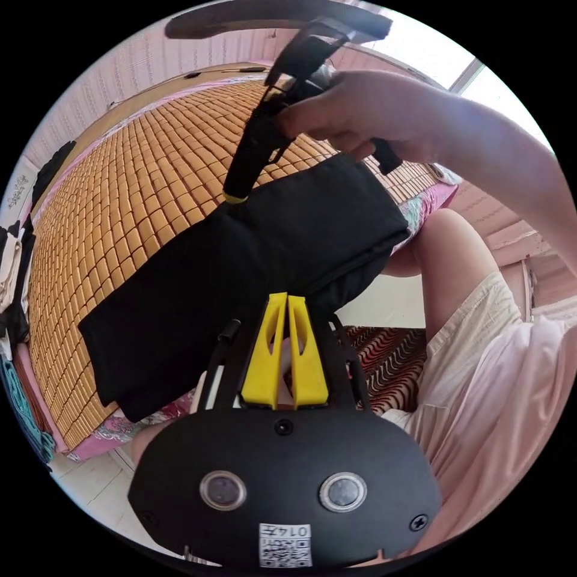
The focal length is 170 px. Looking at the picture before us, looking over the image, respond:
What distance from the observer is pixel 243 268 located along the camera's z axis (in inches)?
7.69

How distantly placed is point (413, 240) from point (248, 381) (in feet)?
1.743

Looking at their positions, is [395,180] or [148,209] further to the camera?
[395,180]

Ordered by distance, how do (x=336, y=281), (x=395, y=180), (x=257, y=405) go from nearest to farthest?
1. (x=257, y=405)
2. (x=336, y=281)
3. (x=395, y=180)

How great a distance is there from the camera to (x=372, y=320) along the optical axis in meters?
0.856

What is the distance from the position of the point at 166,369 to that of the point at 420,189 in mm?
653

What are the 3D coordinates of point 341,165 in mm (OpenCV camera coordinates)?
(90, -228, 239)

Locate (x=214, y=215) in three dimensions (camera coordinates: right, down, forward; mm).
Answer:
(-102, -107, 200)

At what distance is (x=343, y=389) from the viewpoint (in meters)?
0.062

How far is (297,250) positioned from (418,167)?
55.1cm

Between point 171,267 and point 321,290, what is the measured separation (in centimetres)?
19.2

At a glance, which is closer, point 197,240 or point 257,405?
point 257,405

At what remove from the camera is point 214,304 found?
184 mm

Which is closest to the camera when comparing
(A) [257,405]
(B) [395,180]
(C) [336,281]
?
(A) [257,405]

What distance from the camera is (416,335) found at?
0.314 metres

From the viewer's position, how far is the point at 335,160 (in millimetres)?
238

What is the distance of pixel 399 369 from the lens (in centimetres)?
27.6

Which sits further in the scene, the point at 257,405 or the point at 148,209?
the point at 148,209

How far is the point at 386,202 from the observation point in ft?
0.786

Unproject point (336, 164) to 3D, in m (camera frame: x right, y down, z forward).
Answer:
(0.082, -0.229, 0.239)

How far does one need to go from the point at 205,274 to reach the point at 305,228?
14.2cm

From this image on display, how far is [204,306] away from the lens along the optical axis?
0.595ft

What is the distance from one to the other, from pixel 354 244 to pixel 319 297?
0.092 m
